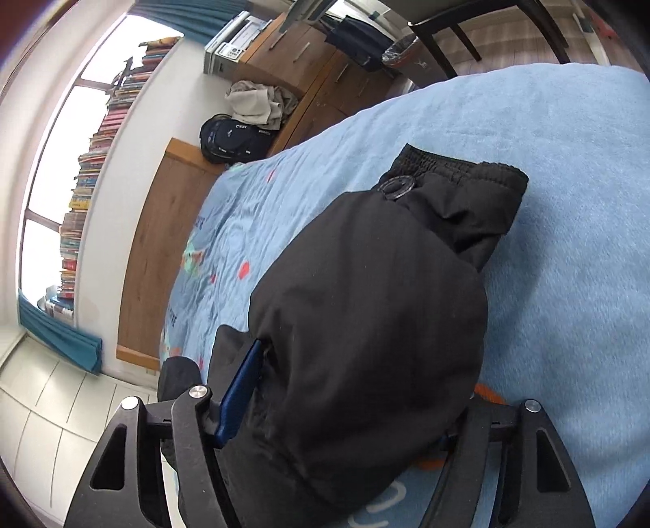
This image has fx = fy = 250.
The dark backpack at pixel (231, 137) is it farther from camera than the sleeve at pixel (365, 305)? (Y/N)
Y
The spot at (189, 116) vs the spot at (362, 325), which is nearer the lens?
the spot at (362, 325)
camera to the spot at (263, 210) distance pls
47.7 centimetres
How far is the dark backpack at pixel (231, 137) from the sleeve at pixel (365, 305)?
141.9 centimetres
Tell me how far it is between the spot at (263, 210) and the spot at (284, 241).
19.8 centimetres
What's the depth to the spot at (324, 68)?
103.6 centimetres
So how far away from us is the spot at (284, 241) in this picture?
31.6 centimetres
